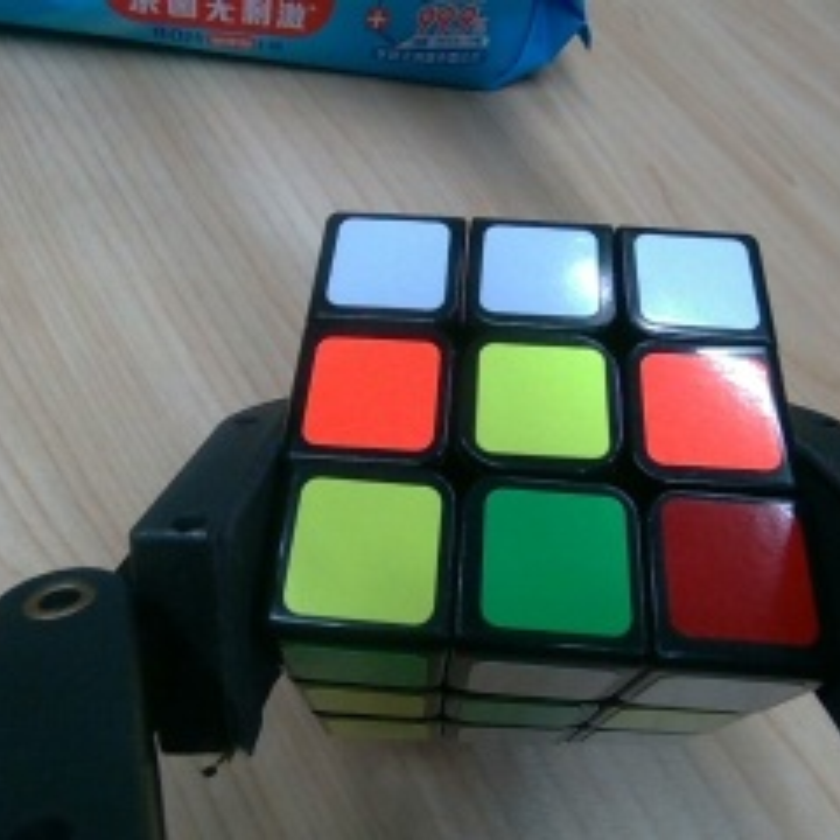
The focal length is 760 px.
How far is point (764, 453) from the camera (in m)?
0.07
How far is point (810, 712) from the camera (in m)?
0.17
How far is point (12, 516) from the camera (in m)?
0.15
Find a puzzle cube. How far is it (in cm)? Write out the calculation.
Location: (547, 435)
Endpoints: (292, 473), (793, 489)
Size in the image = √((793 - 292)² + (489 - 473)²) = 501 px
Physical size ≈ 4.8 cm
Distance from the camera = focal length × physical size / size in the image = 760 × 4.8 / 501 = 7.3 cm
